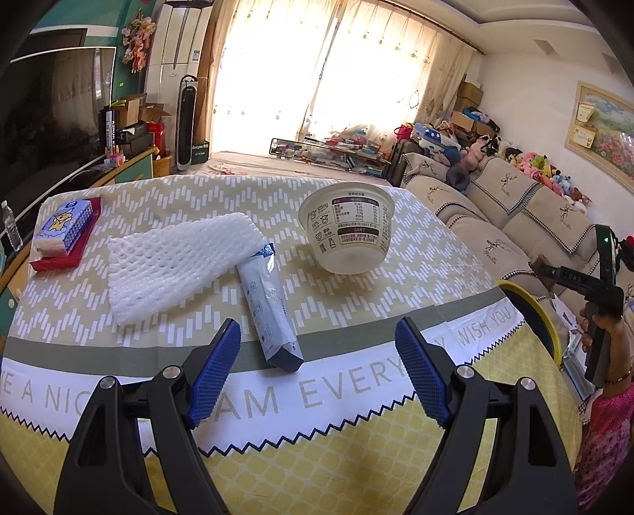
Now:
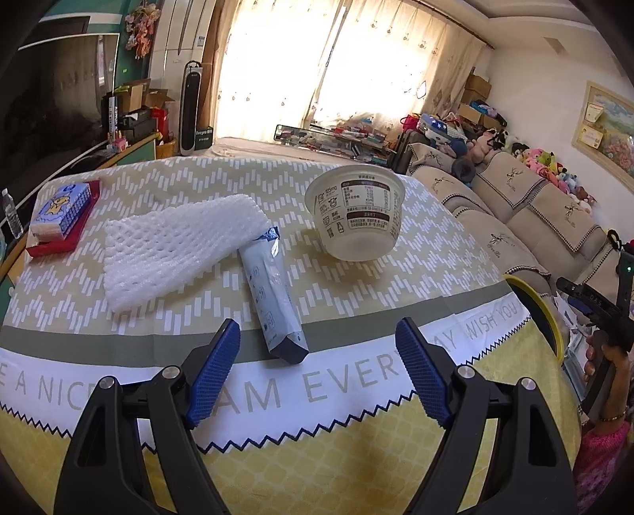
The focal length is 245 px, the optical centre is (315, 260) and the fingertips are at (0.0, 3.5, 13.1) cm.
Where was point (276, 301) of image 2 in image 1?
[272, 314]
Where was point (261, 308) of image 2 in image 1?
[258, 321]
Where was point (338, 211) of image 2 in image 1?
[330, 227]
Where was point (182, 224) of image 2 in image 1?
[182, 241]
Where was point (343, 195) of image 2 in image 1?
[334, 212]
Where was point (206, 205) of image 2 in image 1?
[204, 223]
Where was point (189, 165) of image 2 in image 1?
[187, 184]
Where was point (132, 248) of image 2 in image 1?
[135, 264]
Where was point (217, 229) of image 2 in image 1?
[215, 247]
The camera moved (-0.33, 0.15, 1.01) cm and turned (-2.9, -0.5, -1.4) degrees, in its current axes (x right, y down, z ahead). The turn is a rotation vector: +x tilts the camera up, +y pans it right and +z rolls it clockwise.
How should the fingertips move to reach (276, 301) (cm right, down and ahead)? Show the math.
Match in image 1: (272, 314)
Lens distortion: small
Corrected for the turn = (272, 314) rotated by (2.9, 0.5, 1.4) degrees = (273, 300)
Shift in x = 273 - 276 = -3 px, too small to triangulate
Estimated depth: about 13.9 cm
Right of the camera = (x - centre x) * depth / focal length = (276 - 315) * 13.9 / 245 = -2.2 cm
Down from the camera = (y - centre y) * depth / focal length = (301 - 260) * 13.9 / 245 = 2.3 cm
From the fingertips = (right, down, depth) - fingertips = (-2.2, 2.3, 13.9) - (0.0, 3.5, 13.1) = (-2.2, -1.2, 0.8) cm
If I closed now, would that point be between the fingertips? maybe
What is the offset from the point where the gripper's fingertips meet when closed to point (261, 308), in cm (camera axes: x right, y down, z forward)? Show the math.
Match in image 1: (258, 321)
Lens distortion: small
Corrected for the turn = (258, 321) rotated by (2.9, 0.5, 1.4) degrees = (260, 307)
Shift in x = 260 - 261 = -1 px, too small to triangulate
Estimated depth: about 14.3 cm
Right of the camera = (x - centre x) * depth / focal length = (261 - 315) * 14.3 / 245 = -3.2 cm
Down from the camera = (y - centre y) * depth / focal length = (308 - 260) * 14.3 / 245 = 2.8 cm
From the fingertips = (right, down, depth) - fingertips = (-3.2, 2.8, 14.3) - (0.0, 3.5, 13.1) = (-3.2, -0.7, 1.2) cm
If I closed now, would that point be between the fingertips? maybe
